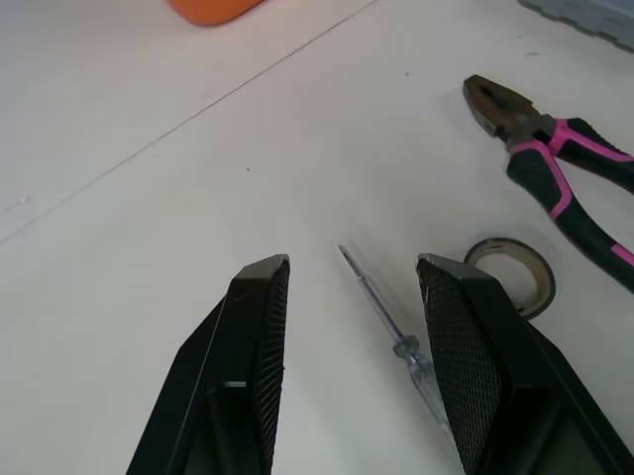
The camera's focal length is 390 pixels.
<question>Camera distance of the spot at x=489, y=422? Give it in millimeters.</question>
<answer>approximately 63 millimeters</answer>
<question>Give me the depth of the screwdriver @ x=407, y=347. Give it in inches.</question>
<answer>approximately 7.4 inches</answer>
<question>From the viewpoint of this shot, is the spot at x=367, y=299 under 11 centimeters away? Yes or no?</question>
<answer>no</answer>
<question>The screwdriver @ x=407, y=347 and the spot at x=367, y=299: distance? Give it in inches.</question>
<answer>approximately 1.3 inches</answer>
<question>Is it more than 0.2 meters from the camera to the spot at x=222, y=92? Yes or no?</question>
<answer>yes</answer>
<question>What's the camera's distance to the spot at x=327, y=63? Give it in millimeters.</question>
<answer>approximately 297 millimeters</answer>
